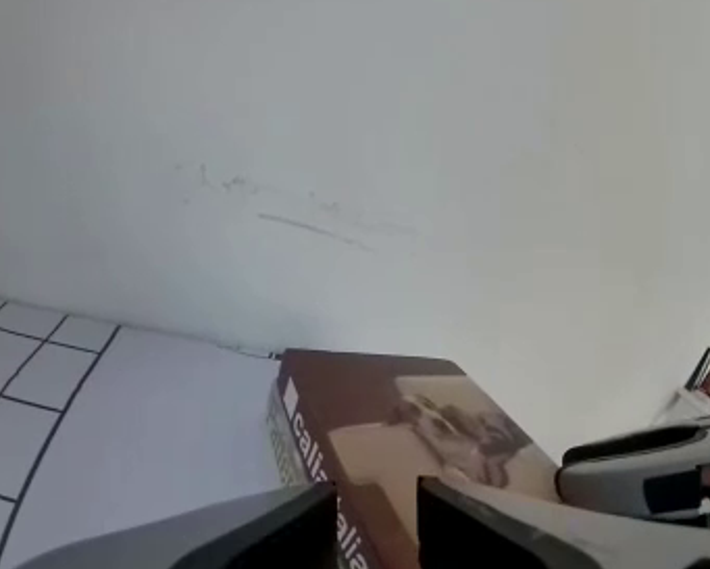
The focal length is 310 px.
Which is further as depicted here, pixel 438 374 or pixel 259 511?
pixel 438 374

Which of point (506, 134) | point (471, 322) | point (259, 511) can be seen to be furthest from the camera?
point (471, 322)

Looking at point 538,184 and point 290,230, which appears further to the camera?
point 538,184

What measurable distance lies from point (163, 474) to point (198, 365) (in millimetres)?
104

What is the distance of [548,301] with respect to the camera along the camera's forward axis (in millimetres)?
389

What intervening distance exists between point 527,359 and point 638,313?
0.997ft

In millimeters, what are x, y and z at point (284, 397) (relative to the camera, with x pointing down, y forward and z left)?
(60, 159, 39)

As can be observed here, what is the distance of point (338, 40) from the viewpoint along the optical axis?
0.737 ft

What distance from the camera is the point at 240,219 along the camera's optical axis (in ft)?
0.839

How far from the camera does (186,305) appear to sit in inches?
10.42

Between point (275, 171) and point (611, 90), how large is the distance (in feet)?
1.337

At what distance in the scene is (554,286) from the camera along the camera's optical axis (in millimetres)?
383

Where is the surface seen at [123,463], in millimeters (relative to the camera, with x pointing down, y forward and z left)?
(95, 136, 131)

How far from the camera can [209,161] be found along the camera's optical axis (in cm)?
23.3

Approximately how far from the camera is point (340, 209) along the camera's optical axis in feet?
0.905

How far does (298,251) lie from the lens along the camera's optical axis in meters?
0.279

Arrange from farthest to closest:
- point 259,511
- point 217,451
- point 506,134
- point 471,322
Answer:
point 471,322
point 506,134
point 217,451
point 259,511

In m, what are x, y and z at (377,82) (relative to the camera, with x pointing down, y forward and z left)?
(-0.169, 0.245, -0.017)

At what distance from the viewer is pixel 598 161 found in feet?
1.084

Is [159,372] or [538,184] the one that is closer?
[159,372]

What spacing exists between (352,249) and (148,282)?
18.4 centimetres

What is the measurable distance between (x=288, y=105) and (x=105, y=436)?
26.2 cm

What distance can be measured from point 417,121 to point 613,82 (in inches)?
11.19
